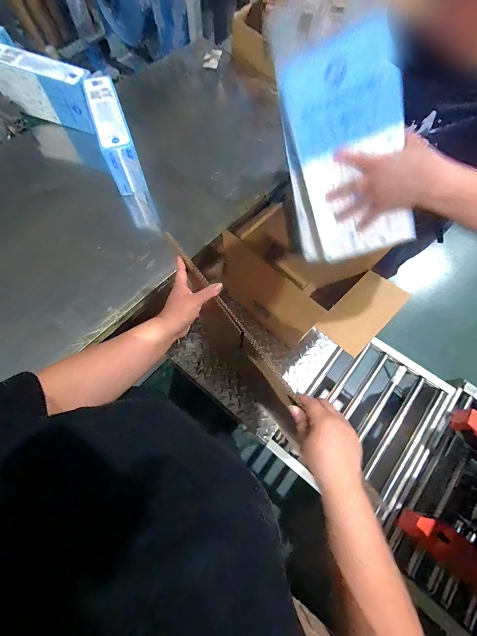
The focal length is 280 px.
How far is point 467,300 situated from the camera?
203.8 centimetres

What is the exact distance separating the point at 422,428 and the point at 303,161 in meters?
0.975

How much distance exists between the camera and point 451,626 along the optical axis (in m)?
0.817

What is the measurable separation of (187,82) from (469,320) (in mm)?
2411

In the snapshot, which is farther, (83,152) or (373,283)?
(83,152)

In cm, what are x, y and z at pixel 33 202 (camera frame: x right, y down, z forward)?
(-78.1, -43.8, 105.7)

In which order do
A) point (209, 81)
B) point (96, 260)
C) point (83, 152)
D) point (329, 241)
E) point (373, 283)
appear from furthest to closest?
point (209, 81), point (96, 260), point (83, 152), point (373, 283), point (329, 241)

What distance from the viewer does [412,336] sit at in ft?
7.905

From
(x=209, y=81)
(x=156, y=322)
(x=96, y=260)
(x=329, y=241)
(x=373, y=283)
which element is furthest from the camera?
(x=209, y=81)

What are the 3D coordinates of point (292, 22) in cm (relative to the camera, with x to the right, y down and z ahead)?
(7.7, -42.6, 40.0)

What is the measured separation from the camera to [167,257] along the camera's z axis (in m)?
0.773

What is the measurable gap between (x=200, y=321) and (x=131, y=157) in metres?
0.568

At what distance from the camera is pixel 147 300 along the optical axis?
2.558 feet

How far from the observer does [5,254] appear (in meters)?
1.091

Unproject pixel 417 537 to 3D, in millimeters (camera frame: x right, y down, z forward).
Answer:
(539, 658, 835)

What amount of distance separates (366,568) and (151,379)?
1.218m

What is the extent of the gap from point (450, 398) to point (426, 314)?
1586 mm

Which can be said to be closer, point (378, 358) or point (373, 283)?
point (373, 283)

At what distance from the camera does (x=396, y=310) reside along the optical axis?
744 millimetres

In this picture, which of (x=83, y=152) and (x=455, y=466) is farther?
(x=83, y=152)

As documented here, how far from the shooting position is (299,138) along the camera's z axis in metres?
0.453

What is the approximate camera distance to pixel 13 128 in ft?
3.073

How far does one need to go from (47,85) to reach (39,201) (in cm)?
38.1
